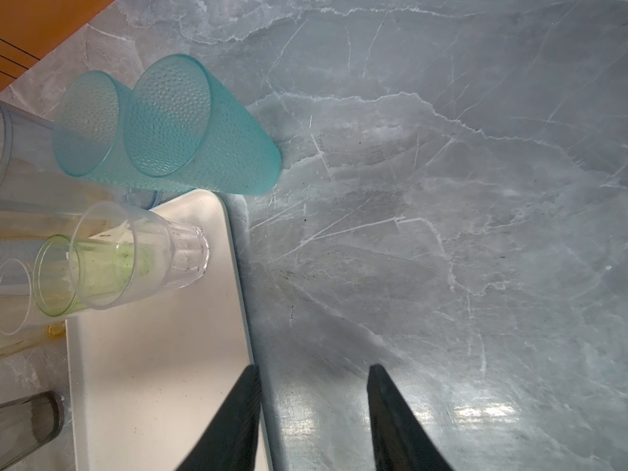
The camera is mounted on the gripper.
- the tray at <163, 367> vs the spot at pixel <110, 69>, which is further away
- the spot at pixel <110, 69>
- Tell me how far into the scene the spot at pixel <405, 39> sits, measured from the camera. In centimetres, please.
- about 23.6 cm
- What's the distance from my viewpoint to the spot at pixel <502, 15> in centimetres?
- about 20.9 cm
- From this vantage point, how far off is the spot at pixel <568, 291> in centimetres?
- about 18.6 cm
